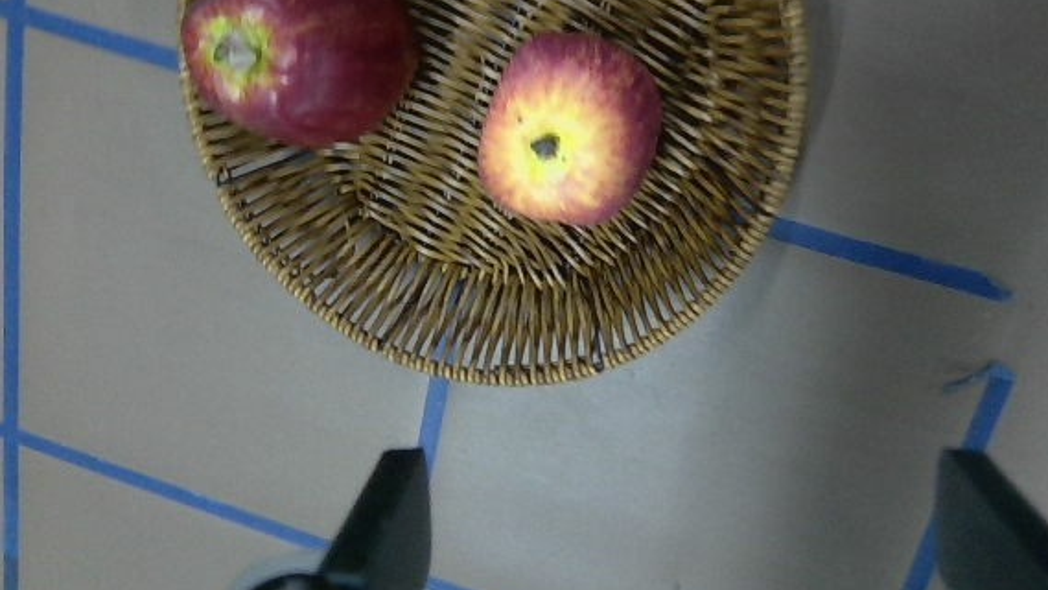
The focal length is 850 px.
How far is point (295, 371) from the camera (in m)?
0.43
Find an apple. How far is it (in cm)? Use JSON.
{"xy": [575, 113], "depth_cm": 29.2}
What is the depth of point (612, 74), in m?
0.30
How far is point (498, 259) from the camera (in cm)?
38.4
